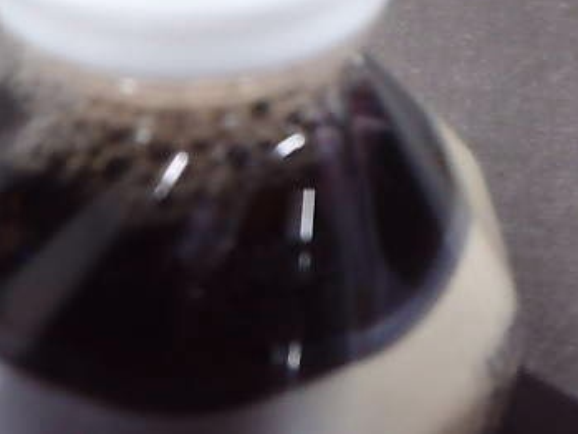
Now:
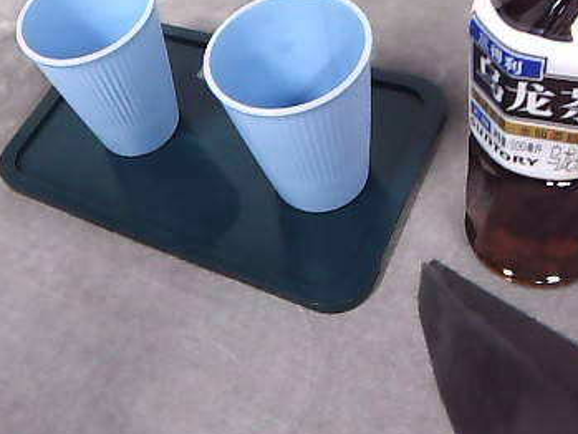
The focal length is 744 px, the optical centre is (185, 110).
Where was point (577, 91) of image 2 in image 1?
out of view
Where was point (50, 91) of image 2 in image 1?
out of view
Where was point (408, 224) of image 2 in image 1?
out of view
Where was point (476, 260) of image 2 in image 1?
out of view
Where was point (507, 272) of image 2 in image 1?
out of view
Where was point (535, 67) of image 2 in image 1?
out of view
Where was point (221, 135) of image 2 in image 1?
out of view
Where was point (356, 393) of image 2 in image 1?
out of view
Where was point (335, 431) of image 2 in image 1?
out of view
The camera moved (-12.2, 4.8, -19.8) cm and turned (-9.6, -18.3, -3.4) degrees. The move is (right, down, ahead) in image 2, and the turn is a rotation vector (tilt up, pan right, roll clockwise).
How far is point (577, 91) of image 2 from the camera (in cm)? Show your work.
Match in image 1: out of view, so can't triangulate
Estimated depth ≈ 26.1 cm
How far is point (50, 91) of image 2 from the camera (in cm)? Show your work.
Match in image 1: out of view, so can't triangulate
Estimated depth ≈ 54.5 cm
